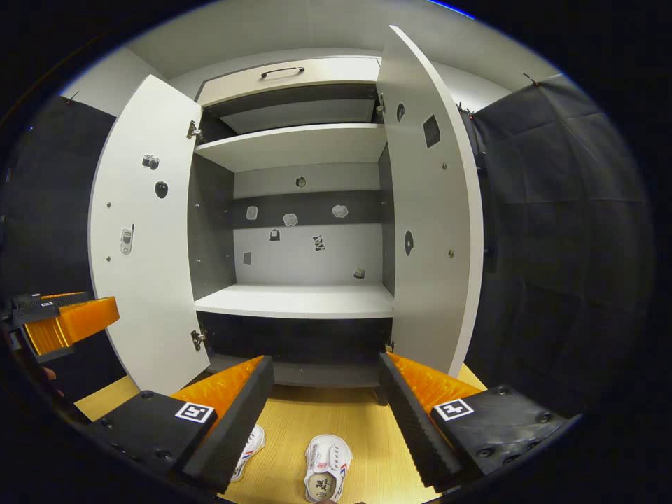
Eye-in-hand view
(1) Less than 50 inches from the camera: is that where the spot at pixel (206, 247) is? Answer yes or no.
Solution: Yes.
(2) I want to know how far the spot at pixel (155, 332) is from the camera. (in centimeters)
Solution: 29.5 centimeters.
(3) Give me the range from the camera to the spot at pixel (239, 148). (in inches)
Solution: 18.7 inches.
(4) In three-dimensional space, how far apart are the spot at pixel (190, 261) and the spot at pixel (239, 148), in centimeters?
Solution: 34.3 centimeters.
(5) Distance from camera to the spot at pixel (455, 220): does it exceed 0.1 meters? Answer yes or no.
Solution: Yes.
